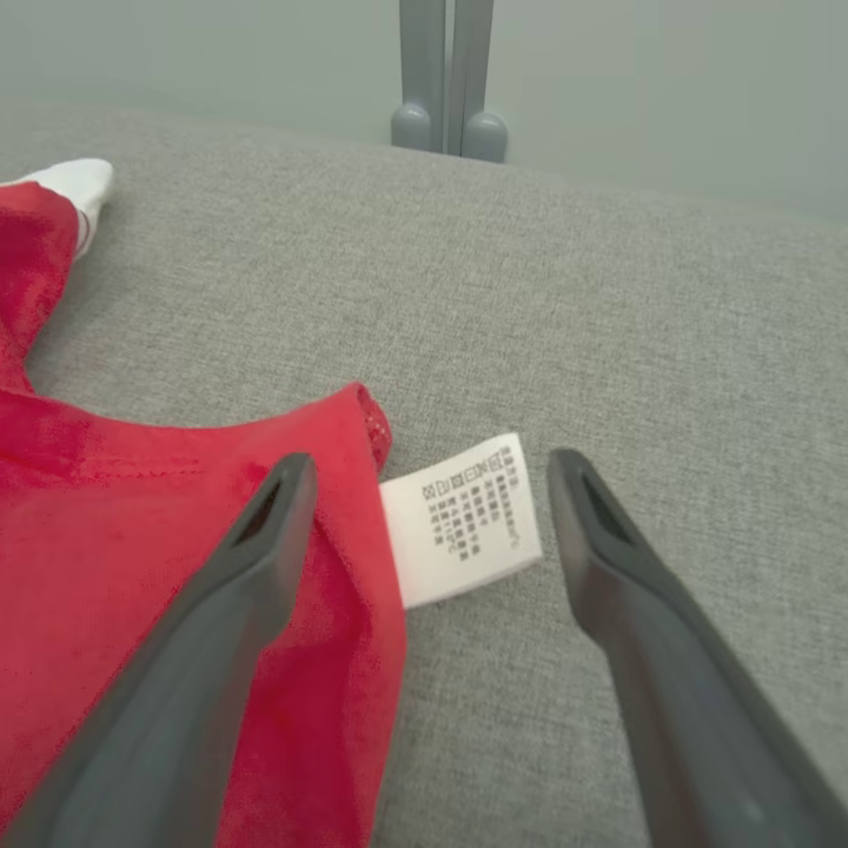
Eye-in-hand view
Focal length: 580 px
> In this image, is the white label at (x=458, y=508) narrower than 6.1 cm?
yes
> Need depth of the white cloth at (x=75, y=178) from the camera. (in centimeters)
around 21.3 cm
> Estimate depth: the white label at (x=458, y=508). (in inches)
around 4.5 in
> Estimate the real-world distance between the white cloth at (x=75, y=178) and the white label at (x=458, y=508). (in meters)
around 0.198 m
